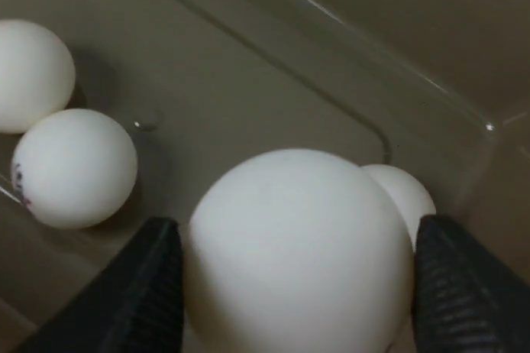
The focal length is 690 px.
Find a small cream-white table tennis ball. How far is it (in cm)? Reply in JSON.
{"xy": [297, 270], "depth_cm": 10.0}
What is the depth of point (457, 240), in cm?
10.4
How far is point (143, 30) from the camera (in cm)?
28.6
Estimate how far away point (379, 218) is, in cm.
11.0
